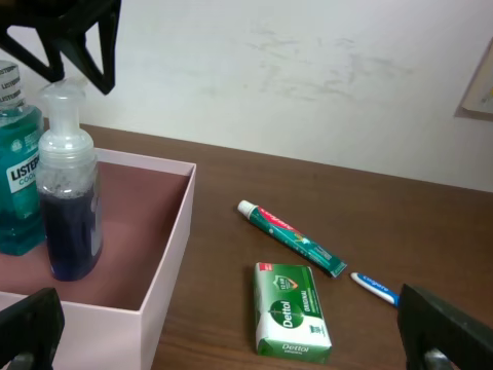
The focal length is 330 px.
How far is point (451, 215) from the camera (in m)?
0.520
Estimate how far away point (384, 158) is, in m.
0.608
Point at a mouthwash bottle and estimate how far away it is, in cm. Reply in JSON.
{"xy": [4, 132], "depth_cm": 26.6}
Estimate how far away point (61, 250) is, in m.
0.286
